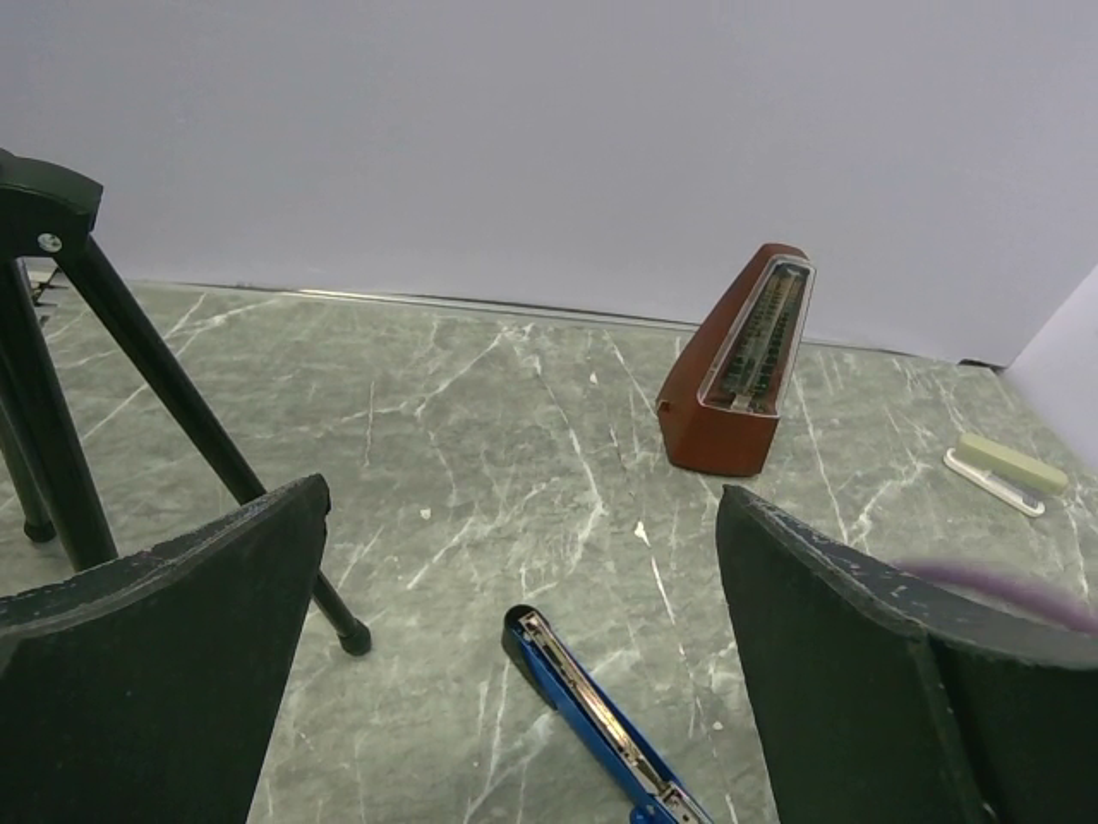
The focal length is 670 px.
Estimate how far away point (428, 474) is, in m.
0.552
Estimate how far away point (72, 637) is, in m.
0.072
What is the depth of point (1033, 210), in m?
0.779
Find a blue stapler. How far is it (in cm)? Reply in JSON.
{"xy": [542, 660], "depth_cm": 43.0}
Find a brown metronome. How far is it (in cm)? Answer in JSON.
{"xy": [723, 390], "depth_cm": 59.3}
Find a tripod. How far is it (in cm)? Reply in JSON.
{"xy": [47, 201], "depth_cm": 19.4}
